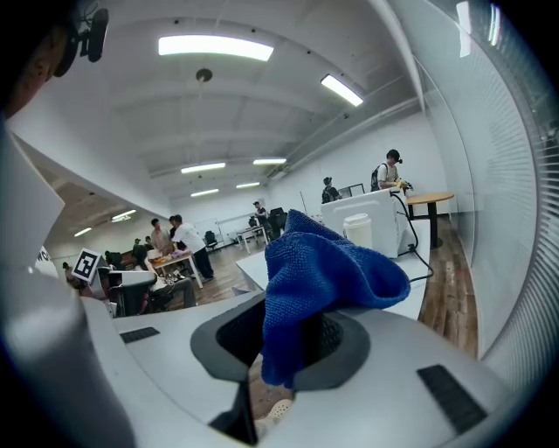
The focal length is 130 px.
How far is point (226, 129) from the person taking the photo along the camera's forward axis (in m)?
2.72

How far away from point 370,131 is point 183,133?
4602mm

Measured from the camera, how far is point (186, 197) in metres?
4.91

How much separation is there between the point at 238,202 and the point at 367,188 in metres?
4.83

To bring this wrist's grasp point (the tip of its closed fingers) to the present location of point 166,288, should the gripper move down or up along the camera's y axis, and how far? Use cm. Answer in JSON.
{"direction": "down", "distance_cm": 69.3}

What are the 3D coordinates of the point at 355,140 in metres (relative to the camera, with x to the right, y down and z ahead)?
(2.007, -2.371, 3.083)

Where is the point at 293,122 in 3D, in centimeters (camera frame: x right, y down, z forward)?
(29.6, -287.7, 319.2)

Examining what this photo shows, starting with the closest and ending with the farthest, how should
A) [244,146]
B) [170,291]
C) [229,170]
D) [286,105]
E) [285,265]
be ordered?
[285,265] < [170,291] < [286,105] < [244,146] < [229,170]

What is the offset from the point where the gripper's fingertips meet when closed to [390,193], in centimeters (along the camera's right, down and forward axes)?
(34.0, -15.0, 23.3)

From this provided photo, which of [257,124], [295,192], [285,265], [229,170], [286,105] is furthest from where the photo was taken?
[295,192]

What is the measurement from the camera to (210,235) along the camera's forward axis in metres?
5.13

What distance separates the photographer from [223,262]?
358.7cm

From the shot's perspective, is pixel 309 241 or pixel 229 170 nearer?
pixel 309 241

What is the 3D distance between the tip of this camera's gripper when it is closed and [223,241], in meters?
5.84

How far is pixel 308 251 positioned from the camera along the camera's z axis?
77mm

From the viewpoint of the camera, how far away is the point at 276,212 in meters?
2.96

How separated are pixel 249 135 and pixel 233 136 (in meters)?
0.44

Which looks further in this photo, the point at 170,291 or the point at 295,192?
the point at 295,192

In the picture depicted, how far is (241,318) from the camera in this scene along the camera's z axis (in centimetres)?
6.6

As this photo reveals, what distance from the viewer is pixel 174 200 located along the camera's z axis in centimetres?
472.8

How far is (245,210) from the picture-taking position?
5585mm

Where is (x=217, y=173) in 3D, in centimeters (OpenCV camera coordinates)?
(-251.0, -194.4, 452.9)

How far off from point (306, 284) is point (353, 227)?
1.069ft

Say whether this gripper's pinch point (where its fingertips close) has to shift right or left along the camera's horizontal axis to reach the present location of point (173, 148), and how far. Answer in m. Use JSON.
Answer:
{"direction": "left", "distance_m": 2.778}

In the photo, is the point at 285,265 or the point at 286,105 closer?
the point at 285,265

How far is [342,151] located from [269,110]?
2.35 m

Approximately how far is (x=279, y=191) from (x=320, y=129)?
10.245 feet
